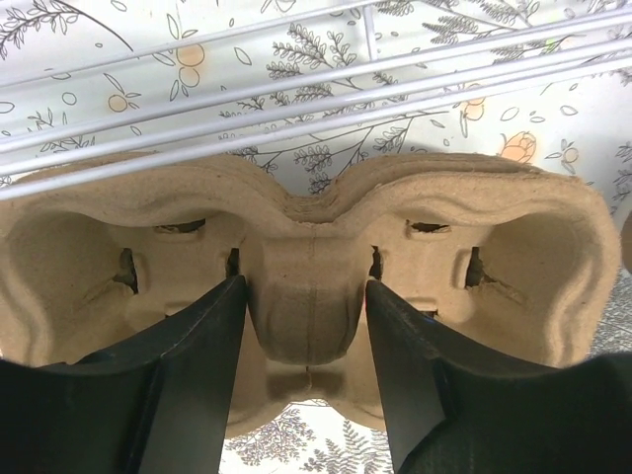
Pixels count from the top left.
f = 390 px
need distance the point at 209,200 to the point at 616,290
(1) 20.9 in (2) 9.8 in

(2)

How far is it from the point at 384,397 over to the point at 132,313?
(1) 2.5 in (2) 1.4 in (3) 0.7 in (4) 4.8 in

(4)

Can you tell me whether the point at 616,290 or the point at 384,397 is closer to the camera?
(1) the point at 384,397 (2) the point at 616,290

(1)

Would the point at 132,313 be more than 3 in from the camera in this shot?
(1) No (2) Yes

(2)

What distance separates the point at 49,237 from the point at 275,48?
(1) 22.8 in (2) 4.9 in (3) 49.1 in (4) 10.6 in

(2)

